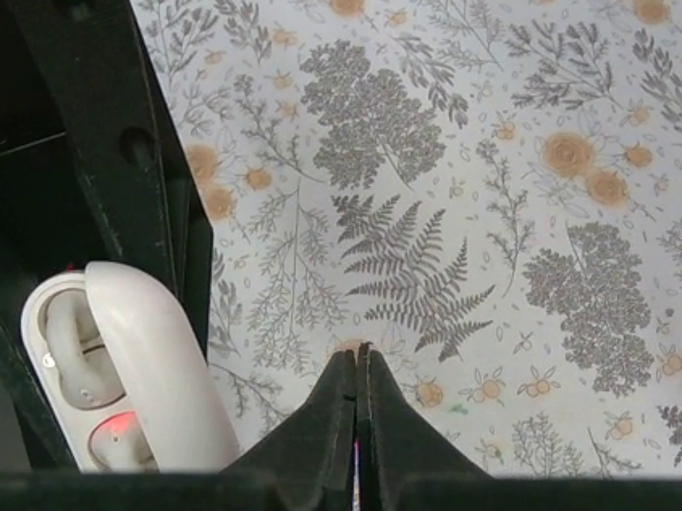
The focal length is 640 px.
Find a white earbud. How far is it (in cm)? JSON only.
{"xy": [89, 379], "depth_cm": 14.2}
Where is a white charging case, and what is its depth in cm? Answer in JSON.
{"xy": [149, 340], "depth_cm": 13.0}
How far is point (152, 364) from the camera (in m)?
0.130
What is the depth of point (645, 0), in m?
0.545
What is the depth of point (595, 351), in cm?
45.6
